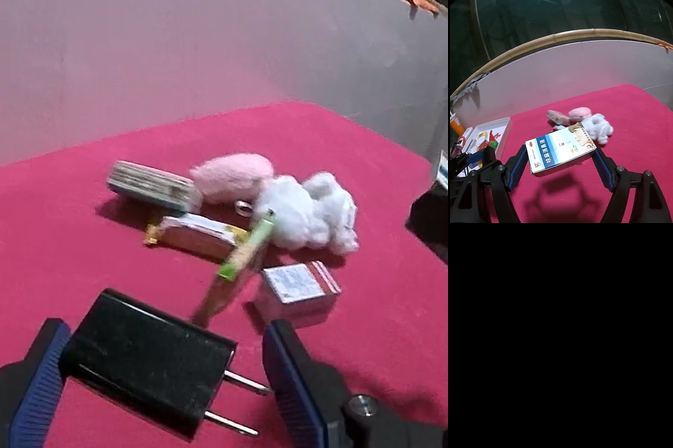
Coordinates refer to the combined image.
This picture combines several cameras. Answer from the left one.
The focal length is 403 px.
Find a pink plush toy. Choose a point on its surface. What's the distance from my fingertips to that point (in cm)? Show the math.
Where the fingertips would meet: pixel (166, 325), depth ≈ 13.1 cm
Pink plush toy: pixel (232, 173), depth ≈ 34.9 cm
Ahead = object depth - fingertip depth = 34.9 - 13.1 = 21.8 cm
Right of the fingertips ≈ 5.8 cm
Down from the fingertips ≈ -7.6 cm
Straight-line distance = √(ahead² + right² + down²) = √(21.8² + 5.8² + (-7.6)²) = 23.8 cm
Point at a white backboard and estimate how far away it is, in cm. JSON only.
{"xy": [105, 43], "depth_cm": 41.8}
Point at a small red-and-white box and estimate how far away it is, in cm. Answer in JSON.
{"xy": [298, 295], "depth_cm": 25.4}
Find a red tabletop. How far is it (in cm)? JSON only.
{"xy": [53, 252], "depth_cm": 31.6}
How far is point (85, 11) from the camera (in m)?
0.384
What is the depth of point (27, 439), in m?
0.077
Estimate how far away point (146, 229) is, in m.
0.348
